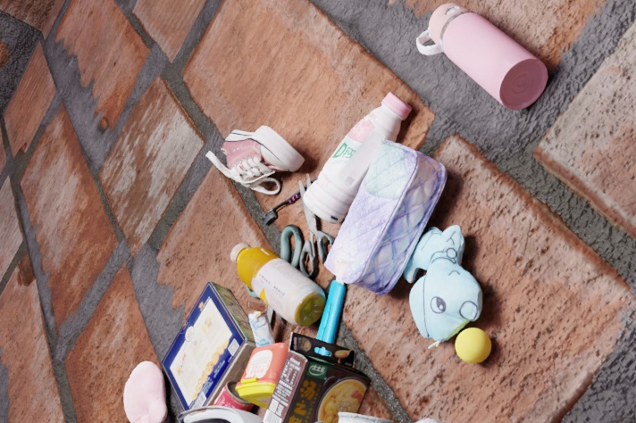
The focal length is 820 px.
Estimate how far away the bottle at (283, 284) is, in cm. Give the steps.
Opposite edges: (231, 249), (320, 316)
Physical span across the view ≈ 16.5 cm
Apparent span = √((320 − 231)² + (316 − 249)²) = 111 px
Depth = focal length × physical span / apparent span = 820 × 16.5 / 111 = 121.9 cm
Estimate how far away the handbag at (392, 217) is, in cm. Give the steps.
Opposite edges: (419, 151), (355, 285)
Physical span across the view ≈ 19.4 cm
Apparent span = √((419 − 355)² + (285 − 151)²) = 148 px
Depth = focal length × physical span / apparent span = 820 × 19.4 / 148 = 107.5 cm
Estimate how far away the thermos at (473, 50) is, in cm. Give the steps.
Opposite edges: (429, 19), (543, 91)
Physical span across the view ≈ 16.9 cm
Apparent span = √((543 − 429)² + (91 − 19)²) = 135 px
Depth = focal length × physical span / apparent span = 820 × 16.9 / 135 = 102.7 cm
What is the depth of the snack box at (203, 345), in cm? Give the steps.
Opposite edges: (240, 304), (182, 408)
Physical span across the view ≈ 19.6 cm
Apparent span = √((240 − 182)² + (408 − 304)²) = 119 px
Depth = focal length × physical span / apparent span = 820 × 19.6 / 119 = 135.1 cm
